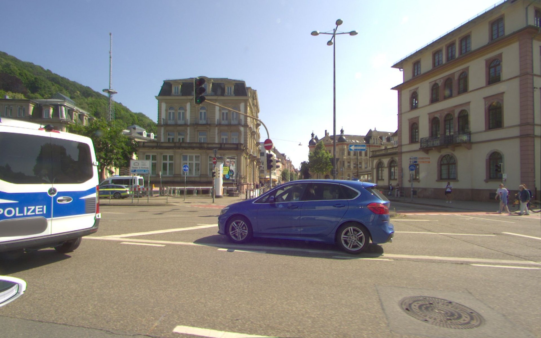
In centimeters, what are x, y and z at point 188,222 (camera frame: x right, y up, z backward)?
(-312, -177, -1044)

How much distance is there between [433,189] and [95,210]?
31.2 m

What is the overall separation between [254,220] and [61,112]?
5107cm

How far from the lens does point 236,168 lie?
40774 mm

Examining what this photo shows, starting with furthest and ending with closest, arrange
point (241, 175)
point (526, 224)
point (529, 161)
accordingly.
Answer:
1. point (241, 175)
2. point (529, 161)
3. point (526, 224)

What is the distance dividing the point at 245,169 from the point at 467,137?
30.3m

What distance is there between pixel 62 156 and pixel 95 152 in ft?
2.20

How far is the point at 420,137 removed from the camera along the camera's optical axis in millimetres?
30987

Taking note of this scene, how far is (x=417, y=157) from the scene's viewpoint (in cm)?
2605

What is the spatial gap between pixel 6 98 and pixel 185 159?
2782 centimetres

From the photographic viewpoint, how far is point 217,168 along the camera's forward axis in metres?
24.0

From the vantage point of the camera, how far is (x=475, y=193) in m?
24.9

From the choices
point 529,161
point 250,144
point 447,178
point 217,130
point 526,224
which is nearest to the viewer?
point 526,224

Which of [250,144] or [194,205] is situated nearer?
[194,205]

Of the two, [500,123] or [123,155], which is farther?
[123,155]

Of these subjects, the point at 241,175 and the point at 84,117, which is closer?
the point at 241,175

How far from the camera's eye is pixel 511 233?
344 inches

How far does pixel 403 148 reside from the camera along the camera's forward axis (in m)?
33.4

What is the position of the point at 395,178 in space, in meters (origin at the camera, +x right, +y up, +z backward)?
(16.22, -0.49, -36.11)

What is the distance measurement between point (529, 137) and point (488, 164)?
3.60 meters

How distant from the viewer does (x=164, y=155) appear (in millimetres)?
46019

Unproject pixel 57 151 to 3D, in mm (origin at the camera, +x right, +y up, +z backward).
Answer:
(-3632, 369, -4712)

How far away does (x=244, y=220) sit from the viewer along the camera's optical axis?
6627mm
